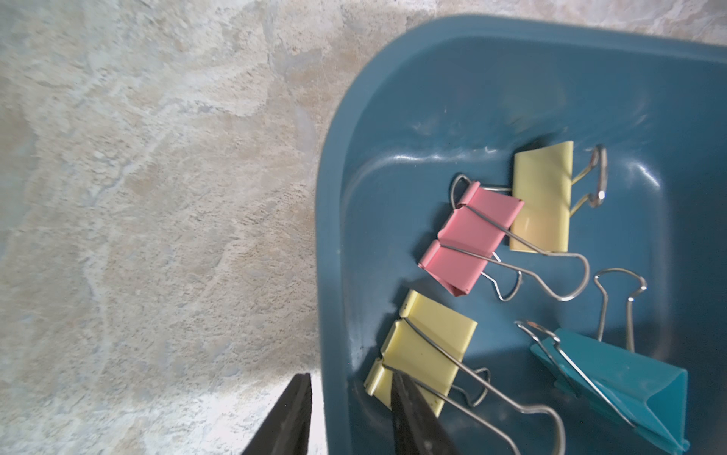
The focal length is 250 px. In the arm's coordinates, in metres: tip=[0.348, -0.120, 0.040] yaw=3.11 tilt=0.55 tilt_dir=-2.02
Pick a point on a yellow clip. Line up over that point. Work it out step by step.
Yellow clip: at (424, 346)
Going straight down, the gripper lands at: (344, 345)
Error right in the picture: about 0.035 m
Error up in the picture: about 0.000 m
Picture right, in the arm's axes = (cos(yaw), sin(yaw)) = (cos(3.11), sin(3.11)) = (-1.000, 0.032)
Picture up, in the arm's axes = (-sin(yaw), cos(yaw)) = (-0.032, -1.000)
Move = error right * picture right + error up * picture up = 0.035 * (-1.000, 0.032) + 0.000 * (-0.032, -1.000) = (-0.035, 0.001) m
New position = tip + move = (0.348, -0.120) + (-0.035, 0.001) = (0.313, -0.119) m
Length of the move = sqrt((-0.035)^2 + 0.001^2) = 0.035 m
Lined up before moving (within 0.02 m)? 0.035 >= 0.02, so no
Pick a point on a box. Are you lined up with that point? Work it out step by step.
Box: at (432, 98)
Going straight down, the gripper lands at: (344, 345)
Error right in the picture: about 0.027 m
Error up in the picture: about 0.098 m
Picture right, in the arm's axes = (cos(yaw), sin(yaw)) = (cos(3.11), sin(3.11)) = (-1.000, 0.032)
Picture up, in the arm's axes = (-sin(yaw), cos(yaw)) = (-0.032, -1.000)
Move = error right * picture right + error up * picture up = 0.027 * (-1.000, 0.032) + 0.098 * (-0.032, -1.000) = (-0.030, -0.097) m
New position = tip + move = (0.348, -0.120) + (-0.030, -0.097) = (0.318, -0.217) m
Length of the move = sqrt((-0.030)^2 + (-0.097)^2) = 0.102 m
Lined up (within 0.02 m)? 0.102 >= 0.02, so no
